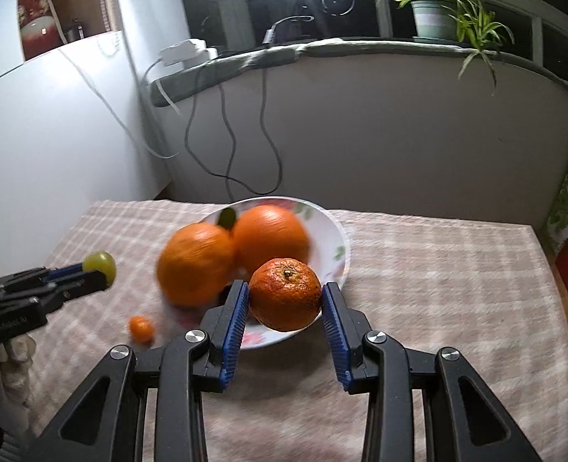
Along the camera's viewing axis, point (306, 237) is 208 millimetres out.
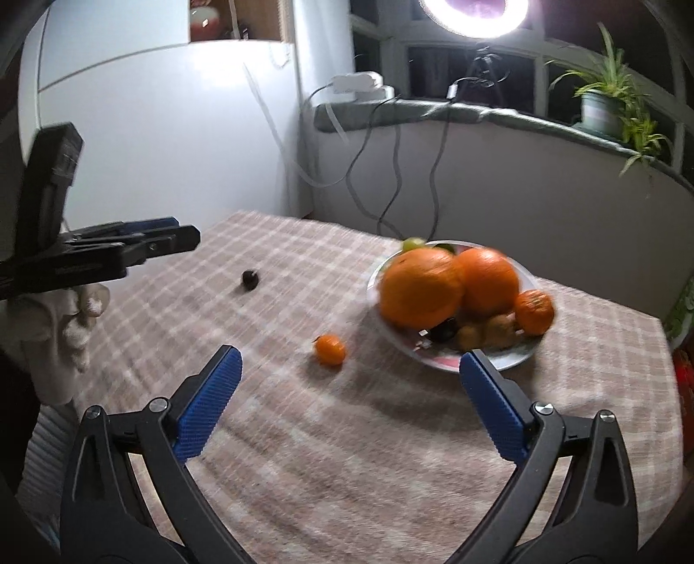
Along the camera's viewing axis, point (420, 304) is 185 millimetres out.
